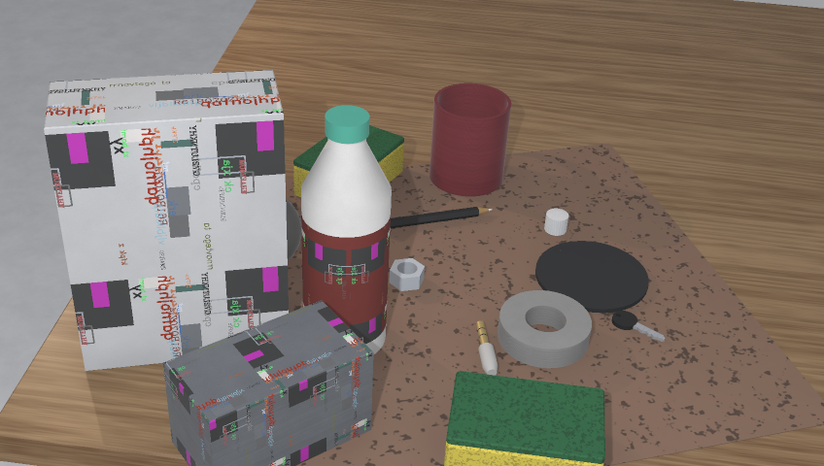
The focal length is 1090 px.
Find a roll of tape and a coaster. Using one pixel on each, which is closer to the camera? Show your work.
Roll of tape: pixel (538, 342), depth ≈ 81.6 cm
Coaster: pixel (593, 275), depth ≈ 91.2 cm
Compare the depths: 81.6 < 91.2
Closer: roll of tape
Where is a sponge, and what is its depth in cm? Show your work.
Position in the image: (524, 423)
Opposite edges: (449, 418), (603, 418)
Apparent size = 603 − 449 = 154 px
Real size ≈ 10.4 cm
Distance from the camera = focal length × real size ÷ apparent size = 1090 × 10.4 ÷ 154 = 73.6 cm
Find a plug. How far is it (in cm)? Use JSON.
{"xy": [486, 350], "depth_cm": 81.7}
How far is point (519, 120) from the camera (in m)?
1.135
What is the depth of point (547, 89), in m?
1.195
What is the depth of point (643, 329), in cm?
85.8
